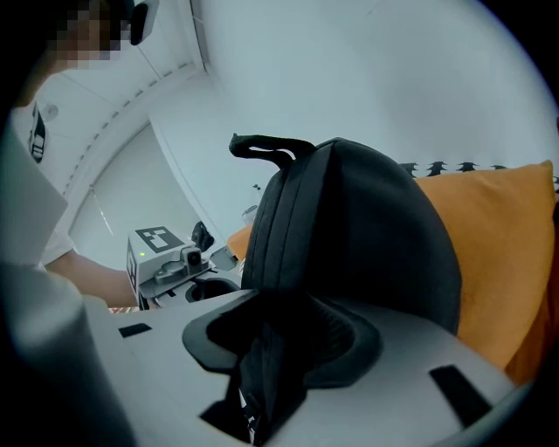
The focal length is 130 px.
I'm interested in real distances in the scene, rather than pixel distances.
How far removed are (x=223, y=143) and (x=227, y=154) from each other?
0.167 m

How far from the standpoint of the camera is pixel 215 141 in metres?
1.557

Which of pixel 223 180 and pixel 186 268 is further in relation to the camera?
pixel 223 180

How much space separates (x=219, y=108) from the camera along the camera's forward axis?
143.8 centimetres

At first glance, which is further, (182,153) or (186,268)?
(182,153)

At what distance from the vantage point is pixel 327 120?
82.9cm

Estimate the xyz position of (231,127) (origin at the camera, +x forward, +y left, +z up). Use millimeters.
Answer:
(1545, 680, 1360)

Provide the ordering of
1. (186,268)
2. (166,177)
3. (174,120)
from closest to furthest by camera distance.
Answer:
(186,268), (174,120), (166,177)

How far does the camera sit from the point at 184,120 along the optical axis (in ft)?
4.499

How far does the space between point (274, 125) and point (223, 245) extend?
175.7cm

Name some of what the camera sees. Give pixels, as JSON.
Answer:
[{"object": "carry handle", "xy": [261, 146]}, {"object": "strap", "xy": [267, 367]}]

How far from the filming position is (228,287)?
167 millimetres

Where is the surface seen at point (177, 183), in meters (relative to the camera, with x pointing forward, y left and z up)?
(1.771, 1.637, 0.650)

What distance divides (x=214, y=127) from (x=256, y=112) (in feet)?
2.826

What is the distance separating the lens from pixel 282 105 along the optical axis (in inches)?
32.47

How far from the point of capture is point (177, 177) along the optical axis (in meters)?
1.567

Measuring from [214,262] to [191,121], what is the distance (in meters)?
2.091

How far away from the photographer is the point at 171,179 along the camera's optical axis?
1.724 meters
